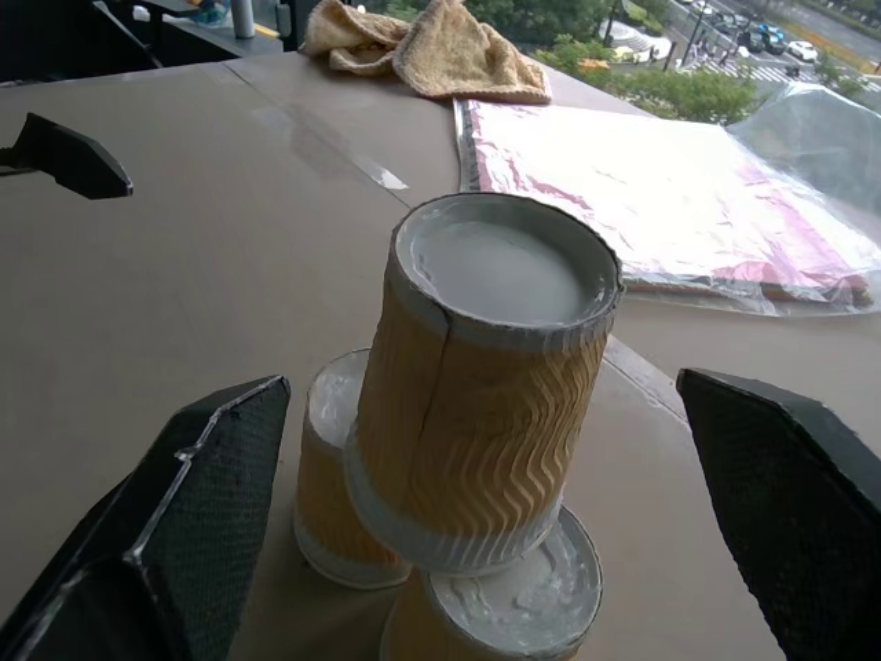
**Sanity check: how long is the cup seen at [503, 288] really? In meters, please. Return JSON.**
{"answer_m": 0.096}

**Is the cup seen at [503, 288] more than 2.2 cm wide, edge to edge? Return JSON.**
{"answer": true}

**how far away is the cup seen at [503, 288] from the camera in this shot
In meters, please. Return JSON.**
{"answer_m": 0.114}

